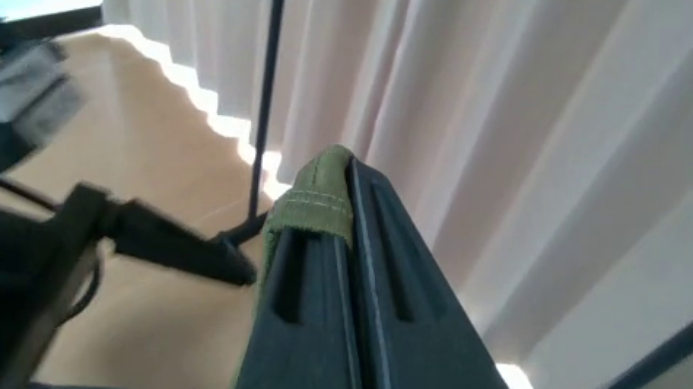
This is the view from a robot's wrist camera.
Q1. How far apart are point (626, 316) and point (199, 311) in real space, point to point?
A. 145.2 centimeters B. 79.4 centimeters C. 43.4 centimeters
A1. B. 79.4 centimeters

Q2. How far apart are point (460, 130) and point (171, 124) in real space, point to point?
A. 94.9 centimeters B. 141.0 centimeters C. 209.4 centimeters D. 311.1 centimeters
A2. A. 94.9 centimeters

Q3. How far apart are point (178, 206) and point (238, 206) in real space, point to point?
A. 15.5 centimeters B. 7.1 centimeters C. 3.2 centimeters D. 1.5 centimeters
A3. A. 15.5 centimeters

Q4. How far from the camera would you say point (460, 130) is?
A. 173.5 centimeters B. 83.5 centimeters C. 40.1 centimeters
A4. B. 83.5 centimeters

